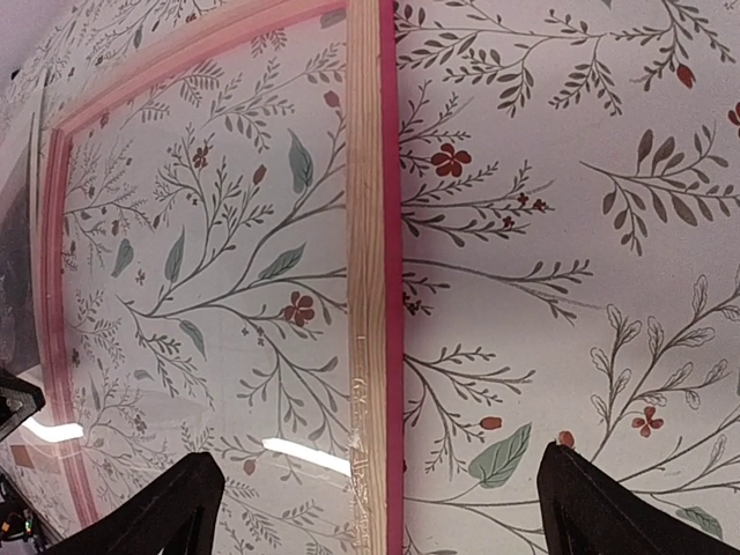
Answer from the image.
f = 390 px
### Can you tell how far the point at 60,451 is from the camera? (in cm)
approx. 28.2 centimetres

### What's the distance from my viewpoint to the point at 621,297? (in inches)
approx. 4.8 inches

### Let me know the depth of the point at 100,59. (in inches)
approx. 10.4 inches

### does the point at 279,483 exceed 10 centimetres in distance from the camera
yes

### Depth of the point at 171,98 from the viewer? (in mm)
approx. 213 millimetres

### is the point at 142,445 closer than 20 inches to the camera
yes

